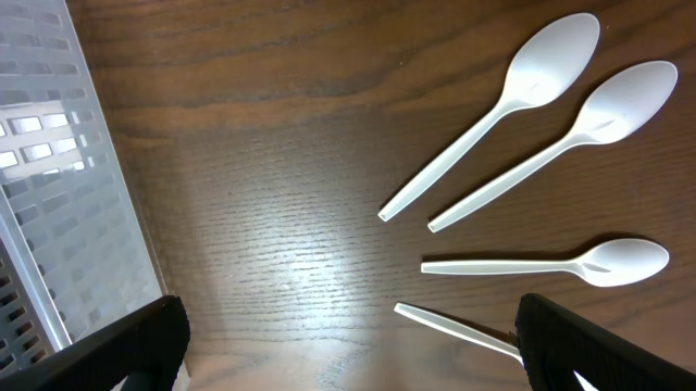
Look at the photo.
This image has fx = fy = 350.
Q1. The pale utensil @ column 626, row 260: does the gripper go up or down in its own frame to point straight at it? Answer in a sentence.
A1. Shift down.

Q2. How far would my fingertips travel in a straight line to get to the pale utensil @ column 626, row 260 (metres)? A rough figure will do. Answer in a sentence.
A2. It measures 0.24 m.

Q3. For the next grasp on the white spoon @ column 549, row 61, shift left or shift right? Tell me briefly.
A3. Right.

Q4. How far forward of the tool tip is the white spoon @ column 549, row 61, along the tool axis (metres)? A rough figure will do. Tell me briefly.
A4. Approx. 0.14 m.

